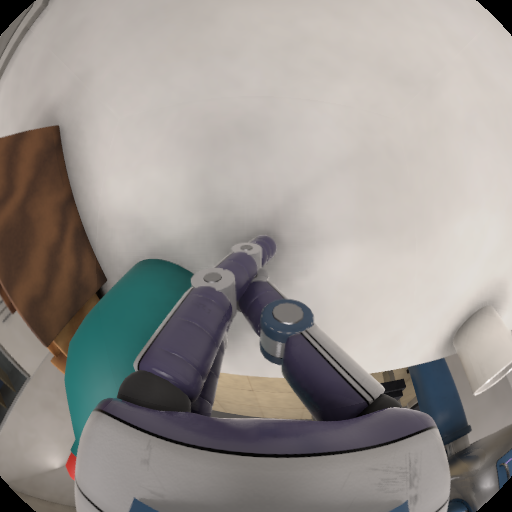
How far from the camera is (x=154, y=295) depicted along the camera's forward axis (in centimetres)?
12.5

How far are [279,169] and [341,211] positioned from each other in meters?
0.046

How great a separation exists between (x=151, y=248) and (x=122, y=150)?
8.3 cm

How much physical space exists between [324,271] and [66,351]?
0.856 feet

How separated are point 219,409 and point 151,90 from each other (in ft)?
11.872

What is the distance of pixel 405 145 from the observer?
0.285ft

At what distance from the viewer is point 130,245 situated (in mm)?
157

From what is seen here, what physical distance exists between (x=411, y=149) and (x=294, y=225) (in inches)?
3.68

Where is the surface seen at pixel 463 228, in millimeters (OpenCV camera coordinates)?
(165, -22, 100)

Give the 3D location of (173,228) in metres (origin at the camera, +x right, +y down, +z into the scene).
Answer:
(-0.061, -0.020, 0.142)

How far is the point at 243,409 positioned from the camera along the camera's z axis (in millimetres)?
2377

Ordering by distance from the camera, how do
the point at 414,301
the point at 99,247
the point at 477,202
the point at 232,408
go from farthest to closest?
the point at 232,408 > the point at 99,247 > the point at 414,301 > the point at 477,202

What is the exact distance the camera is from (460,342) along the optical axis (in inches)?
5.49

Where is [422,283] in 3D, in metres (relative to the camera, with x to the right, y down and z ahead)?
(0.141, 0.023, 0.131)

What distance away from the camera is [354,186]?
0.352 ft

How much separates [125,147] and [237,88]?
90 millimetres

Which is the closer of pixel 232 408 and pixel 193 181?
pixel 193 181

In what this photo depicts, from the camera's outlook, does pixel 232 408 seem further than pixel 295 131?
Yes

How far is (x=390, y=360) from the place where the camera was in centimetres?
19.0

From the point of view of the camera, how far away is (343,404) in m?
0.040

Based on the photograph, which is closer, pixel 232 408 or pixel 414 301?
pixel 414 301

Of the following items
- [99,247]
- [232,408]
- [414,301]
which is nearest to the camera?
[414,301]

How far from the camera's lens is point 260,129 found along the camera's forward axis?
0.327 feet
